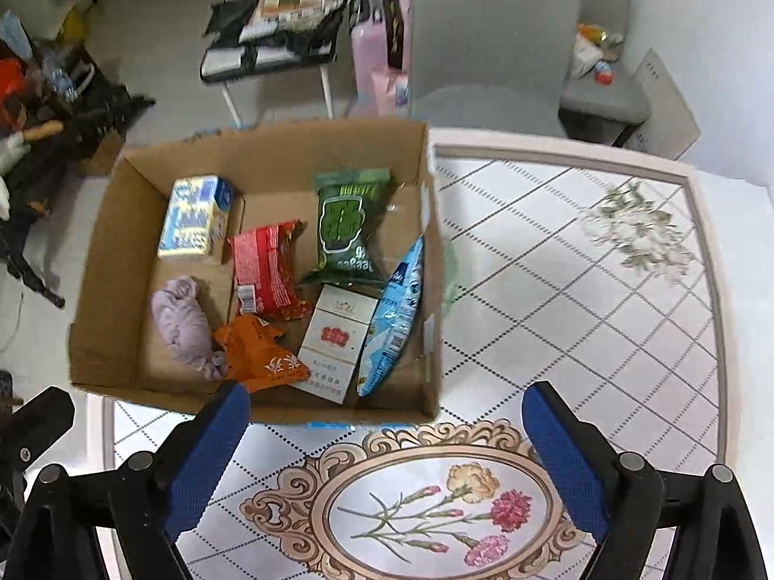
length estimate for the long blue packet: 14.6 cm
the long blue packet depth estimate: 32.4 cm
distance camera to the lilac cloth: 31.2 cm
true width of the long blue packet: 3.6 cm
